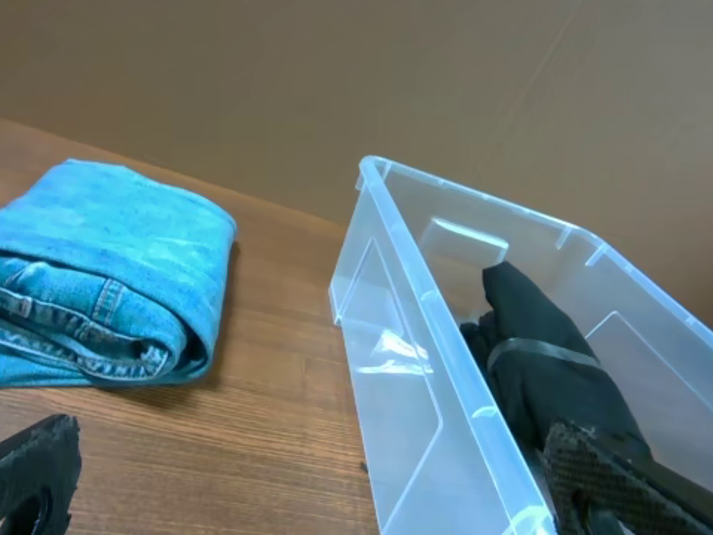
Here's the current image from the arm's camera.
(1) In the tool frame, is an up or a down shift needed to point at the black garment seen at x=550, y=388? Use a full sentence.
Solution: To aim directly at the black garment seen at x=550, y=388, the end effector must shift, in its own frame, down.
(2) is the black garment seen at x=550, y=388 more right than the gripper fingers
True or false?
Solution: true
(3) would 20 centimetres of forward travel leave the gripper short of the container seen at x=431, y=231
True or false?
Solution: true
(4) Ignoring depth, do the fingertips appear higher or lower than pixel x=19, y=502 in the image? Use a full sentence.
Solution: In the image, the fingertips appear higher than pixel x=19, y=502.
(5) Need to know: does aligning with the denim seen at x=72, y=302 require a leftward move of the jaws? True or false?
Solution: true
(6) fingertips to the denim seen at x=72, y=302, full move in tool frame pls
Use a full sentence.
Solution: In the end effector's frame, the offset from the fingertips to the denim seen at x=72, y=302 is 14.4 centimetres to the left, 7.0 centimetres down and 17.3 centimetres forward.
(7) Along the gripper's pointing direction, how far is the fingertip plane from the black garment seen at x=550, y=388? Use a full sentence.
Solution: The axial distance from the jaws to the black garment seen at x=550, y=388 is 17.2 centimetres.
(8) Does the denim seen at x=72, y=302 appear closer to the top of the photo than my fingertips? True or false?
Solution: True.
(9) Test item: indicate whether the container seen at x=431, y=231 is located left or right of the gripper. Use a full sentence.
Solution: In the photo, the container seen at x=431, y=231 is found to the right of the gripper.
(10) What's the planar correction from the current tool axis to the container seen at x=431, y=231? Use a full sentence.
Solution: The in-plane displacement from the gripper axis to the container seen at x=431, y=231 amounts to 11.2 centimetres to the right and 10.5 centimetres down.
